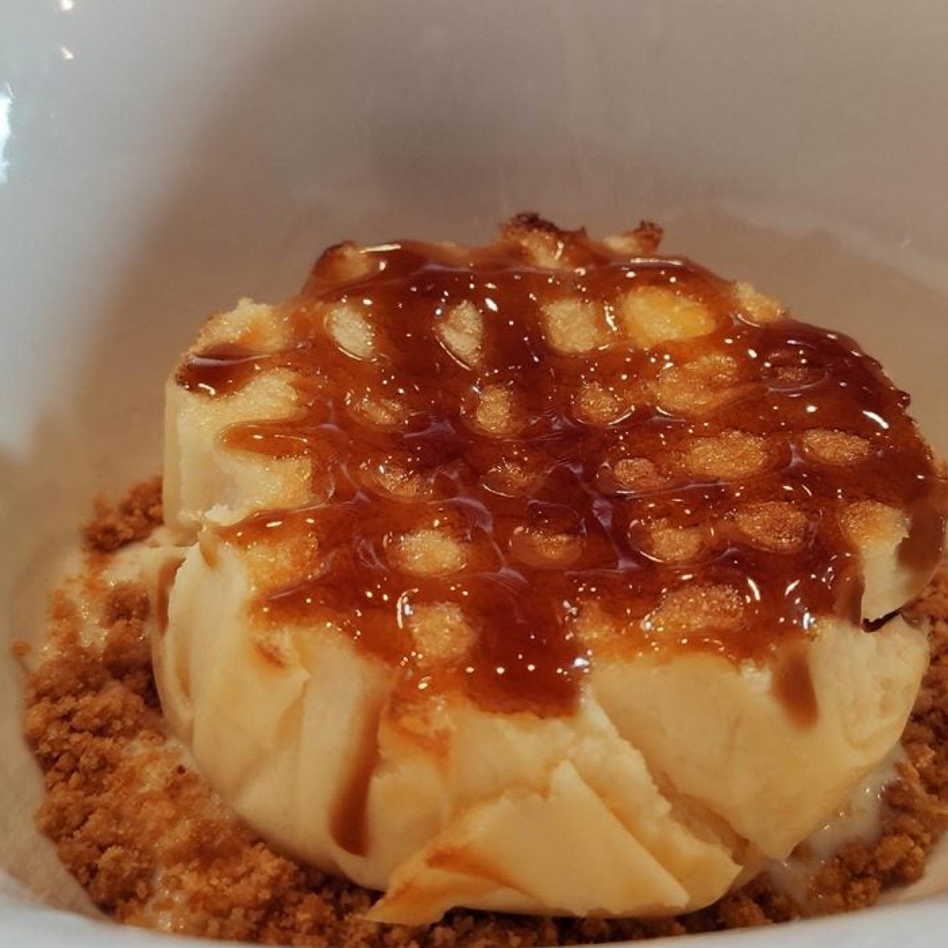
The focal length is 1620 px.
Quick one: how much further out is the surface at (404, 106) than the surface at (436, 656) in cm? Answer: 6.7
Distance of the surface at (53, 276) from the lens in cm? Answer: 20.0
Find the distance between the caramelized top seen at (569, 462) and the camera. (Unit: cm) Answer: 17.5
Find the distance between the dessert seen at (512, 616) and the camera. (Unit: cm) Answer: 15.5
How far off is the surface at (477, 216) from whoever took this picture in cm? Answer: 22.8
